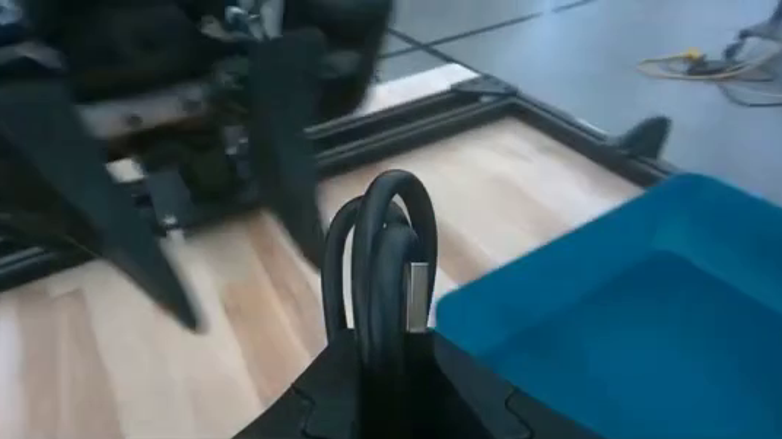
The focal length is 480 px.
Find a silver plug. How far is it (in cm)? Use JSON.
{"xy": [417, 298], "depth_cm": 9.5}
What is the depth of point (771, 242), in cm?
32.2
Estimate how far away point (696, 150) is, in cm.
202.5
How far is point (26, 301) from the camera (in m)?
0.41
